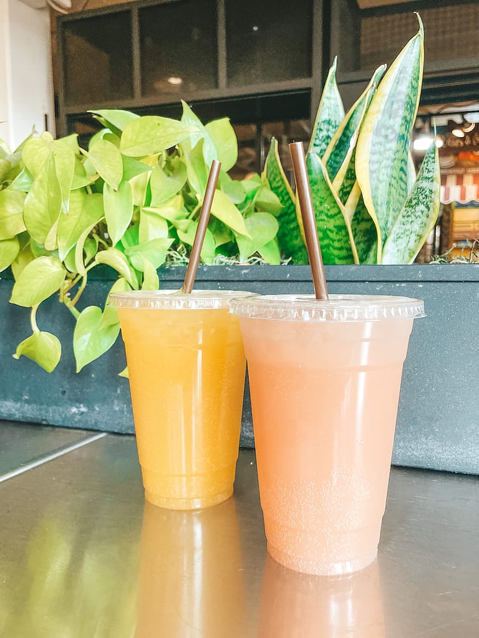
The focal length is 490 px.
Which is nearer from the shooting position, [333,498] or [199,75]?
[333,498]

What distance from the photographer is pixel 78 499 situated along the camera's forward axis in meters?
0.49

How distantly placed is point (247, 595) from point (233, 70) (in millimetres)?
2132

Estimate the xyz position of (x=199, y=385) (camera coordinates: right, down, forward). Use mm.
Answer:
(-36, 60, 446)

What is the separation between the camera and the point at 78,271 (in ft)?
1.79

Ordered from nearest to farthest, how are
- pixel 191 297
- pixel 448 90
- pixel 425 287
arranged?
pixel 191 297 → pixel 425 287 → pixel 448 90

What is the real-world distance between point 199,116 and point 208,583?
2277mm

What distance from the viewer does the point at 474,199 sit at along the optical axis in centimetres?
236

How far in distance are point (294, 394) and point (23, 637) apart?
8.8 inches

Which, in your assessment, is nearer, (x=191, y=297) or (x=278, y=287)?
(x=191, y=297)

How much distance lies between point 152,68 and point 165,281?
6.51 ft

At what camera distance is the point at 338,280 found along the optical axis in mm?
533

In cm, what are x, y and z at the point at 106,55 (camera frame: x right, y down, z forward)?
(-63, -125, 233)

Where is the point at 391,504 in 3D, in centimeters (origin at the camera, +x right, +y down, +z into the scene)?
(15, 18, 48)

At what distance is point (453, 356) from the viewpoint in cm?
51

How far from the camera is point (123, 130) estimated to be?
54 centimetres

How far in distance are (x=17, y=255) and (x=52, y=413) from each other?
0.23m

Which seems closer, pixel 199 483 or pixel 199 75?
pixel 199 483

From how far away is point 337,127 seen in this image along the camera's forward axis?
2.05 feet

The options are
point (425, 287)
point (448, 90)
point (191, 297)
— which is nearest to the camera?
point (191, 297)

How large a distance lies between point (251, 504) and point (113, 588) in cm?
17

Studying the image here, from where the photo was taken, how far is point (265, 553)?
397 millimetres

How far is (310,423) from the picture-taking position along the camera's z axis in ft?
1.14
